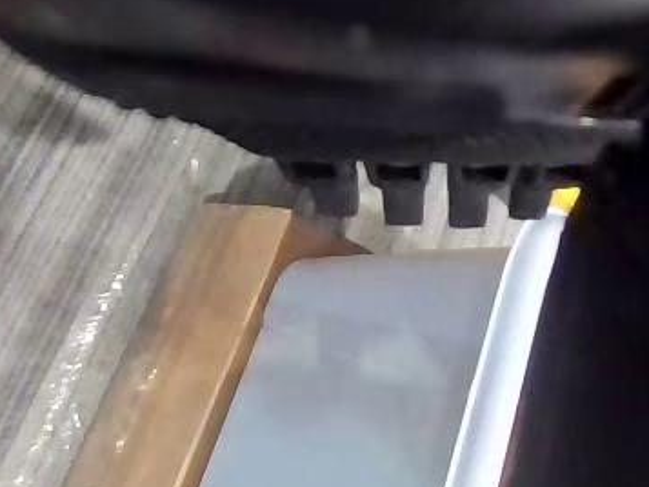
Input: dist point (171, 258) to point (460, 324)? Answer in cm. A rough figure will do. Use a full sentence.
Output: Taking depth into account, point (171, 258) and point (460, 324) are 49 cm apart.
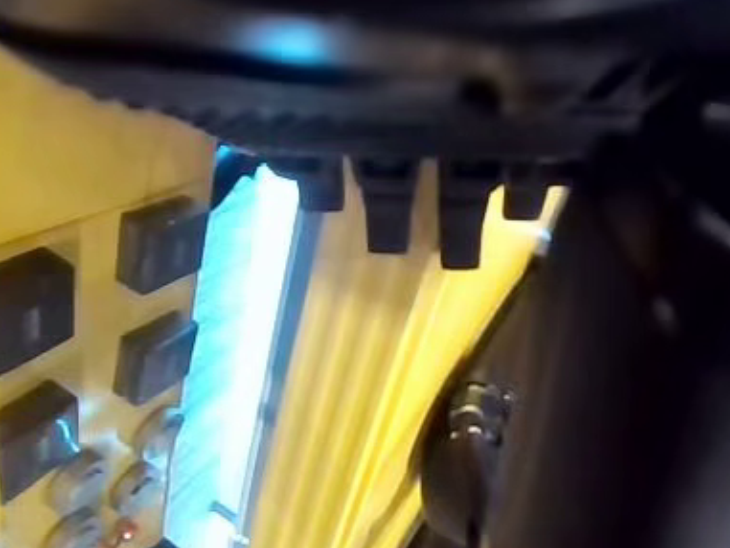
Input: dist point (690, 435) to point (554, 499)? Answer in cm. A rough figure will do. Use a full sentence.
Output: Taking depth into account, point (690, 435) and point (554, 499) are 2 cm apart.
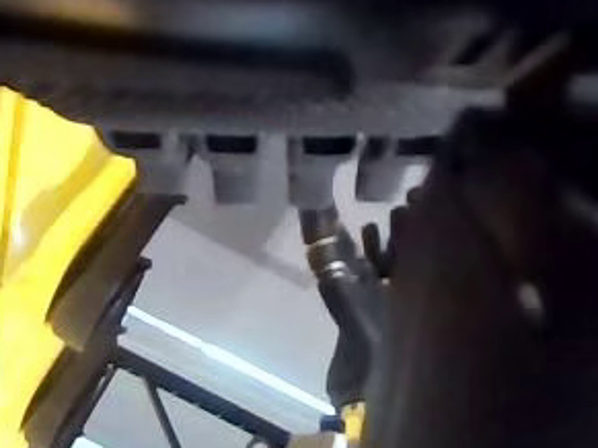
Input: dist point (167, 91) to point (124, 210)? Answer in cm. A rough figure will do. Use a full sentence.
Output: Taking depth into account, point (167, 91) and point (124, 210) are 54 cm apart.
